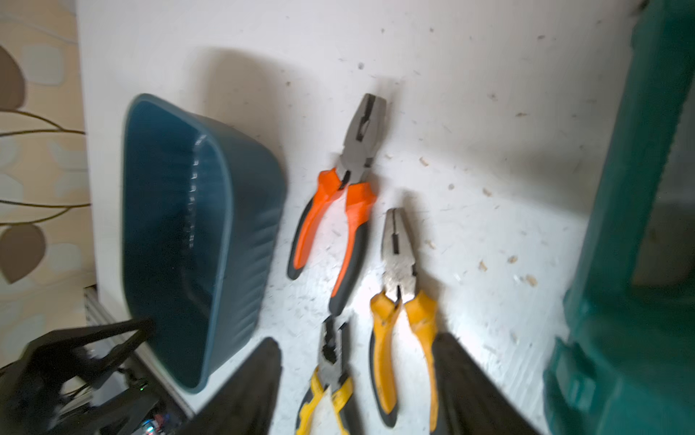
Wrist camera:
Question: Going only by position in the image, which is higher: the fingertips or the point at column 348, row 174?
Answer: the point at column 348, row 174

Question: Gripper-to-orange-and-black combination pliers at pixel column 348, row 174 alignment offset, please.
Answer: left by 0.004 m, up by 0.032 m

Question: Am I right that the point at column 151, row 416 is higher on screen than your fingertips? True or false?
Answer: false

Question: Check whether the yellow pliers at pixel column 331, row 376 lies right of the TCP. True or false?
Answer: false

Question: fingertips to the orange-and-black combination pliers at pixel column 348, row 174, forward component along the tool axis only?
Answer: ~0.108 m

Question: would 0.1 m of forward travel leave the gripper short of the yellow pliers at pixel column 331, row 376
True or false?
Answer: false

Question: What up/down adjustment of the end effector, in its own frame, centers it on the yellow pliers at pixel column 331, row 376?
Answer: down by 0.124 m

